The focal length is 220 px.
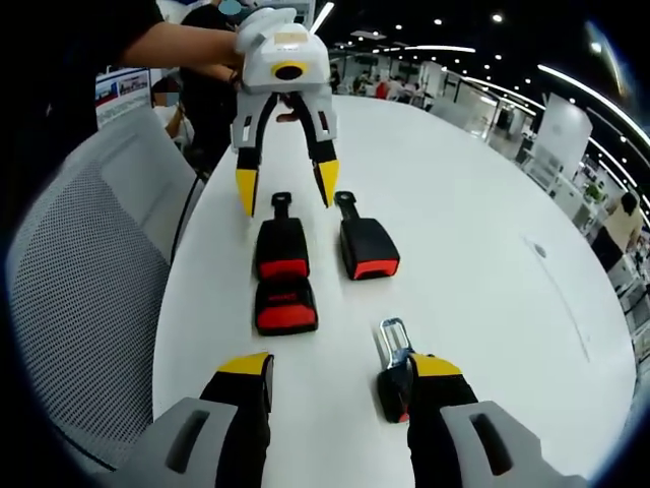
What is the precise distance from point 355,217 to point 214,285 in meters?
0.185

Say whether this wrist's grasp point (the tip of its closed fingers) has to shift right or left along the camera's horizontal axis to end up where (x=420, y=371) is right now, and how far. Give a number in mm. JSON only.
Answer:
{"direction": "right", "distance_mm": 37}

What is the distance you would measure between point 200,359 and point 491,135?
6001mm

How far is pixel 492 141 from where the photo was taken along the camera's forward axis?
138.64 inches

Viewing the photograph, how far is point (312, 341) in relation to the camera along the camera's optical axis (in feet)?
0.557

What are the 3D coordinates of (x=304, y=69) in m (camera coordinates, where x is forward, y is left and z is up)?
(0.139, 0.025, 0.161)

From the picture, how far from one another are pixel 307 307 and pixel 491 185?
0.568 meters

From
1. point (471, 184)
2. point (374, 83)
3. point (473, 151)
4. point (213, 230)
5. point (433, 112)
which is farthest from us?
point (374, 83)

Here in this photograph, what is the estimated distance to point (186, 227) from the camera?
24.9 cm

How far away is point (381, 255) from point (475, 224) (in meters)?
0.231

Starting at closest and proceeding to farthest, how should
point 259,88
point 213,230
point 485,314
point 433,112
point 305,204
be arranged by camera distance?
point 259,88
point 485,314
point 213,230
point 305,204
point 433,112

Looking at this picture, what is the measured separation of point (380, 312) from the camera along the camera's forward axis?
0.631 ft

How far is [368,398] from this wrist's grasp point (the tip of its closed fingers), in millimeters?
60

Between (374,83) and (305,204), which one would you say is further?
(374,83)

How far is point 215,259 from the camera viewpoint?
21.7 centimetres

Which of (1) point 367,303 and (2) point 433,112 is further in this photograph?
(2) point 433,112

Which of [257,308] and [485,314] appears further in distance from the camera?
[485,314]

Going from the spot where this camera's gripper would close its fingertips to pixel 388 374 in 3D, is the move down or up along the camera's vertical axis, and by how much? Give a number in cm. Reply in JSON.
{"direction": "down", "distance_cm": 2.8}

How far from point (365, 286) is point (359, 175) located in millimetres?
230

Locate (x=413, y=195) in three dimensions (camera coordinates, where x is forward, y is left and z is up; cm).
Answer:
(33.8, -13.8, 9.4)

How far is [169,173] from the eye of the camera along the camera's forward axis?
0.865 feet

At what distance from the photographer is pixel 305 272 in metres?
0.197

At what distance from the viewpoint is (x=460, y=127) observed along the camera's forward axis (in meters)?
0.989

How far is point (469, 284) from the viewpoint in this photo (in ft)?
0.725

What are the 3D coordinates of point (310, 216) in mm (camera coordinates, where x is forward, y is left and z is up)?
(277, 29, 46)

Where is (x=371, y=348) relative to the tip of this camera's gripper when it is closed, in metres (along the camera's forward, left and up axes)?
(0.043, -0.029, -0.021)

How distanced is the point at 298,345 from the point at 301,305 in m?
0.038
